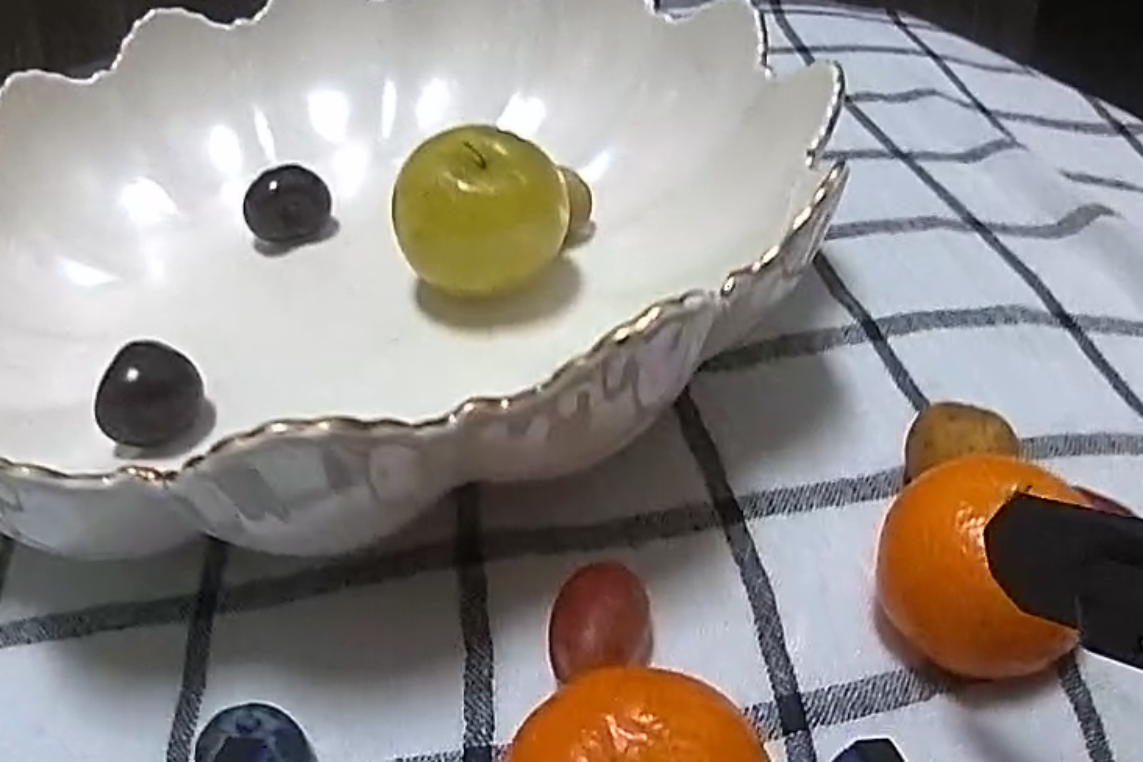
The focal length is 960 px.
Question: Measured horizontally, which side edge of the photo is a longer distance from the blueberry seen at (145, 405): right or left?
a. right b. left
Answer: a

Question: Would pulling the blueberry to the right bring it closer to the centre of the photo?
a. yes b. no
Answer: a

